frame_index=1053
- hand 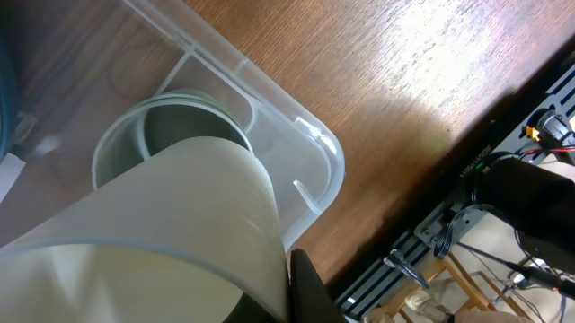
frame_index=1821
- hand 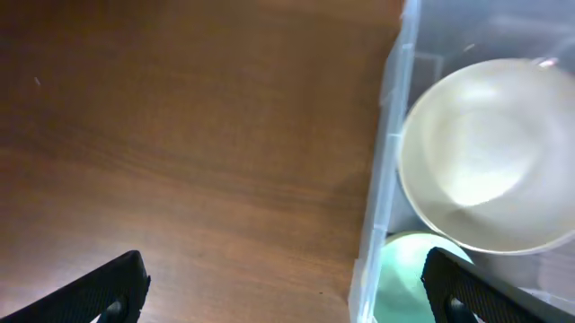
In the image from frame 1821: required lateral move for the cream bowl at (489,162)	Right.
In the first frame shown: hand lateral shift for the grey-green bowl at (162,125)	10.3 cm to the left.
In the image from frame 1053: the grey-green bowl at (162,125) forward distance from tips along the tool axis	15.5 cm.
